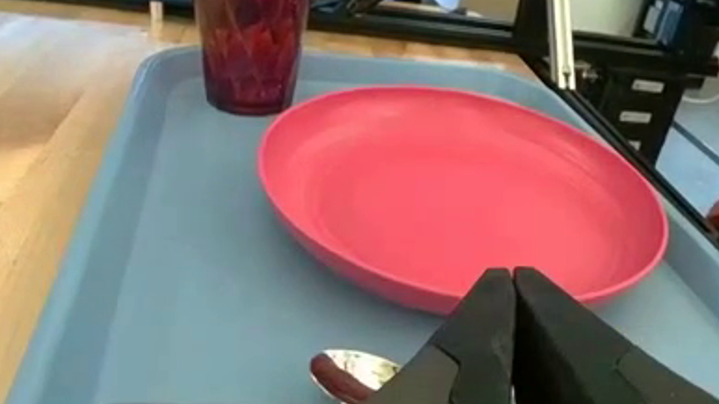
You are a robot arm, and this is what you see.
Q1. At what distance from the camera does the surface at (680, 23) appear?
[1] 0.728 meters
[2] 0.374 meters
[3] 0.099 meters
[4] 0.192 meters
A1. 1

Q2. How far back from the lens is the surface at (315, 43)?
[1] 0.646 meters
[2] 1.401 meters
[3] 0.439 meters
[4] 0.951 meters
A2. 1

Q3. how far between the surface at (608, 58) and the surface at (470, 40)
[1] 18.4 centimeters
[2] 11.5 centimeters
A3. 1

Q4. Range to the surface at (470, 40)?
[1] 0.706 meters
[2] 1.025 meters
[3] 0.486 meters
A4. 1

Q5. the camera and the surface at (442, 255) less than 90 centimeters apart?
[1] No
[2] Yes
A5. 2

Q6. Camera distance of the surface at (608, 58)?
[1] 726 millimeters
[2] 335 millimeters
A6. 1

